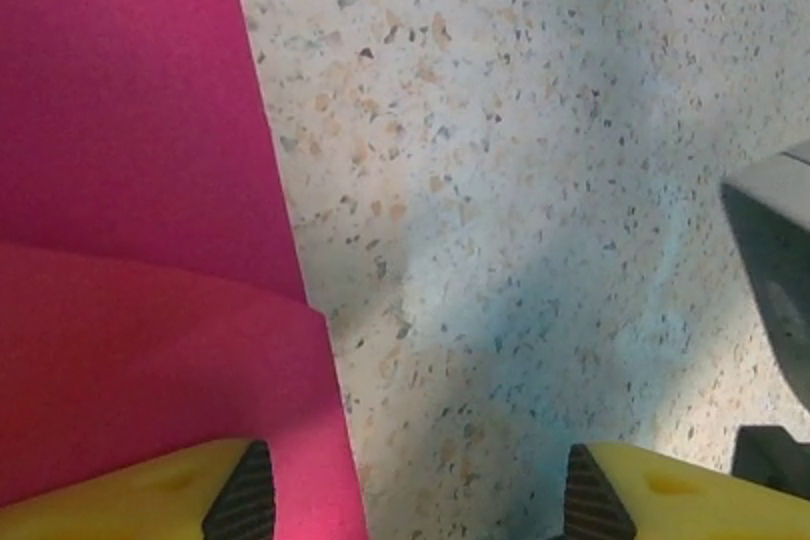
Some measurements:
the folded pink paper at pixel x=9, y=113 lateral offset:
left: 3.8 cm
